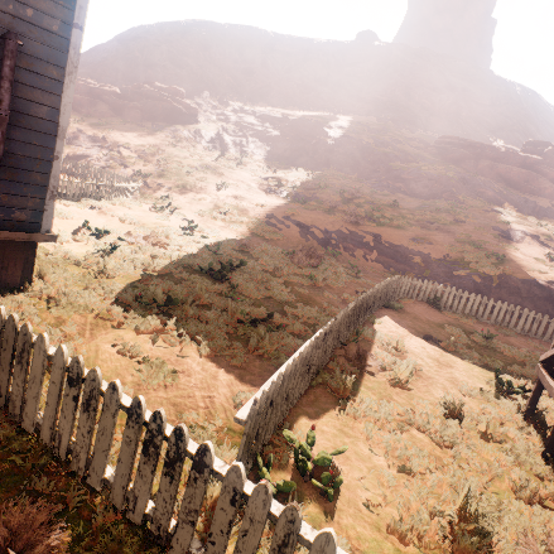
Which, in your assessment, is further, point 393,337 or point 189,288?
point 393,337

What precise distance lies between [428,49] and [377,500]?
3051 inches

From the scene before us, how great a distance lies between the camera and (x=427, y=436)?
19.5 feet

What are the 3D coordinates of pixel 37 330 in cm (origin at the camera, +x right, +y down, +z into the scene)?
(-359, 78, 609)

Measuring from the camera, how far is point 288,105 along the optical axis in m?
56.1

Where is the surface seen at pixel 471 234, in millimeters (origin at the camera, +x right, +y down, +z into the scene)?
(12092, -2713, 24989)

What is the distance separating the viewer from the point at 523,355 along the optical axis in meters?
11.4

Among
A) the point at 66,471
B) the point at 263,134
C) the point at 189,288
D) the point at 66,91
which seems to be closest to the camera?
the point at 66,471

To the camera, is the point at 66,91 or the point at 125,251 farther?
the point at 125,251

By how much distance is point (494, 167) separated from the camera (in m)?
39.1

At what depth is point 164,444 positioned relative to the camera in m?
4.50

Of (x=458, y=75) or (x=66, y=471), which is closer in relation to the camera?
(x=66, y=471)

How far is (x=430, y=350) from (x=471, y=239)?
16.3 m

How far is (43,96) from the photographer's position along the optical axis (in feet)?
20.7

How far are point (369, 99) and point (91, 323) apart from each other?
62.7m

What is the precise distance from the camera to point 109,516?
3.42m

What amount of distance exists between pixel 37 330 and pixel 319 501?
184 inches

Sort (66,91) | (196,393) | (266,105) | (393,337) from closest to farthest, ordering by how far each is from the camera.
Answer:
(196,393) → (66,91) → (393,337) → (266,105)

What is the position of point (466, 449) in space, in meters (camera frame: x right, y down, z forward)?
(2.65, 2.41, 5.72)

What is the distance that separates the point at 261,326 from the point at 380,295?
5.31 m

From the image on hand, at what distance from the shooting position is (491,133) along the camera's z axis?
186ft

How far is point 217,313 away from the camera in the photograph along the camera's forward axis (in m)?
8.30

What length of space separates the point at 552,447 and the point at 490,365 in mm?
4180
